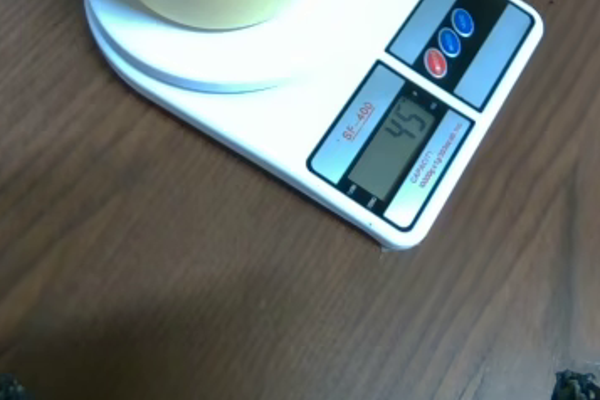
Compared with panning right, does panning the camera left carry less or more chance of the display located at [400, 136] blocking the middle of the view?

less

If the photo were rotated 360 degrees, which side would the display end up on, right or left?

right

